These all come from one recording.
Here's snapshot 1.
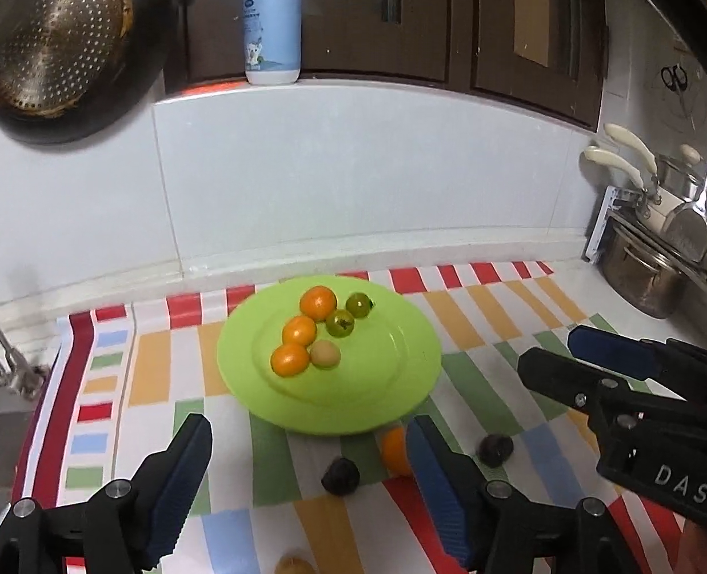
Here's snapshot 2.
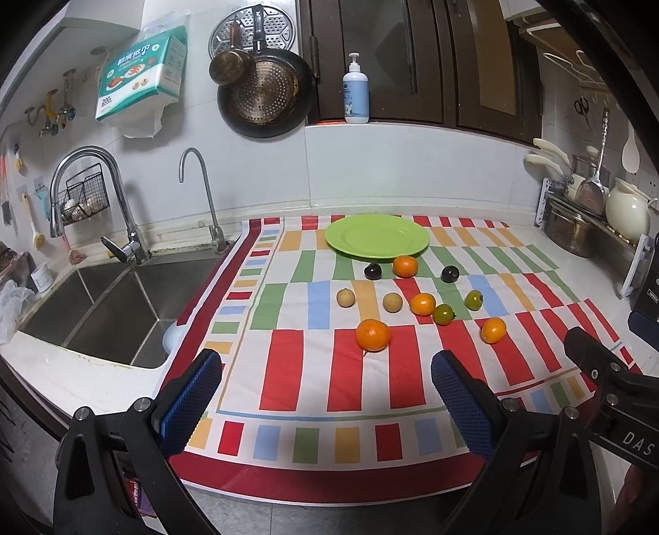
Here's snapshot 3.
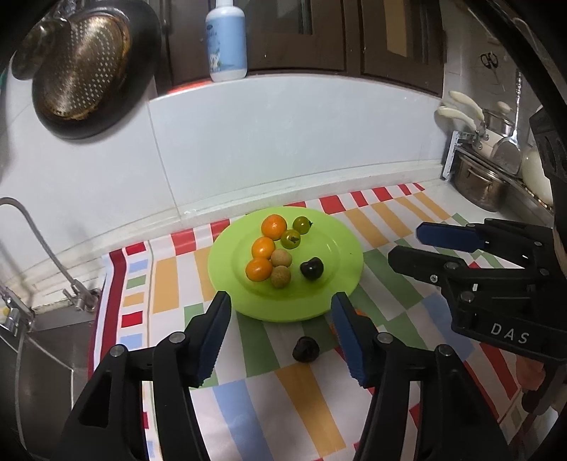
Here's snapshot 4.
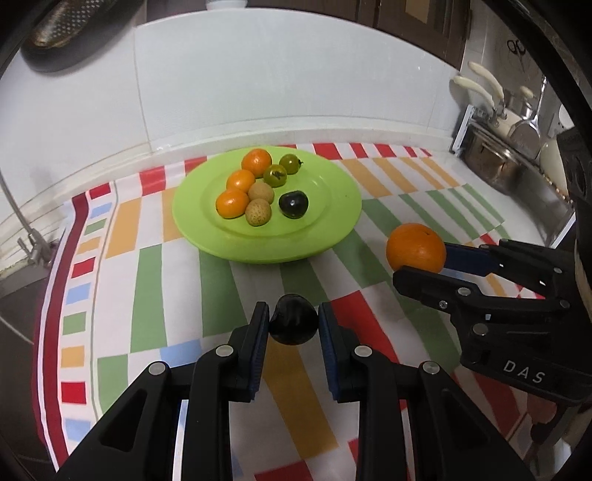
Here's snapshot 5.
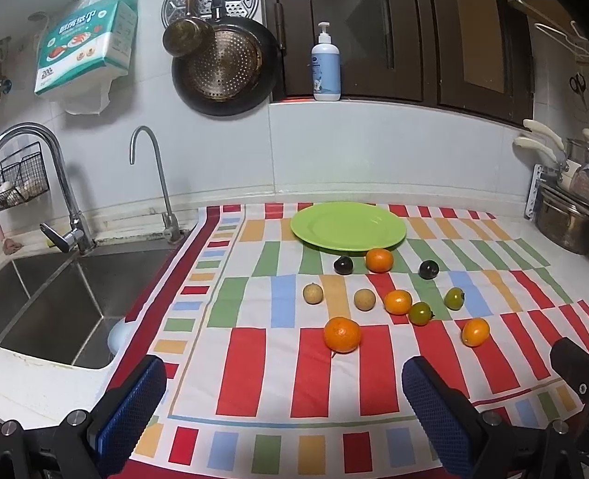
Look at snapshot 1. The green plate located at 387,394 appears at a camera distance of 30 cm.
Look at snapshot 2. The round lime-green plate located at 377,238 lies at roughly 53 cm from the camera.
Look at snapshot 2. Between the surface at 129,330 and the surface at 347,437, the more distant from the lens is the surface at 129,330.
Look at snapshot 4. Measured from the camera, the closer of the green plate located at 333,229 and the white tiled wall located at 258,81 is the green plate.
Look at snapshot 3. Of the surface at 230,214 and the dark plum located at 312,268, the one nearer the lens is the dark plum located at 312,268.
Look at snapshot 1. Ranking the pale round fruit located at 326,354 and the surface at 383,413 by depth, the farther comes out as the pale round fruit located at 326,354.
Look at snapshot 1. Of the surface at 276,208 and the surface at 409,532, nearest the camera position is the surface at 409,532.
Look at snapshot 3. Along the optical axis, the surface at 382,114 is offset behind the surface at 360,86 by 5 cm.
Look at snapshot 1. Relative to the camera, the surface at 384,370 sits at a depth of 33 cm.
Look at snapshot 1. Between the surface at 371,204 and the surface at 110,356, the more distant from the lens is the surface at 371,204.
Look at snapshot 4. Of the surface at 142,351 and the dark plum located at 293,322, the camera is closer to the dark plum located at 293,322.
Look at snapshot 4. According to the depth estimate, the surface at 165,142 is 27 cm from the camera.
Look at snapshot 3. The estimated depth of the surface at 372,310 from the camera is 24 cm.
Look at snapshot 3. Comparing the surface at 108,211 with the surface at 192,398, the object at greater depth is the surface at 108,211.
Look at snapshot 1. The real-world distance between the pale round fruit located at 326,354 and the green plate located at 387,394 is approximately 7 cm.
